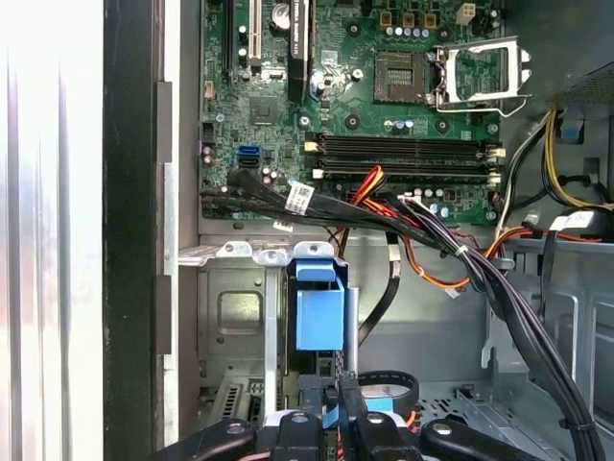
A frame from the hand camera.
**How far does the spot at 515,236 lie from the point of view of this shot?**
29cm or so.

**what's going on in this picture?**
a black gripper is reaching into an open desktop computer case with a green motherboard, bundles of cables and some blue plastic parts inside.

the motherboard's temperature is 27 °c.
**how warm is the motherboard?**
27 °c

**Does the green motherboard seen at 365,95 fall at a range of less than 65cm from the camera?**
Yep.

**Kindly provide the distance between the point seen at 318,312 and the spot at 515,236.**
roughly 20cm

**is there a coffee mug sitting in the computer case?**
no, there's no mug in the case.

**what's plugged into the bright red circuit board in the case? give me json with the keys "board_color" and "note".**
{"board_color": "green", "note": "the circuit board is green, not red, and has slots and connectors on it"}

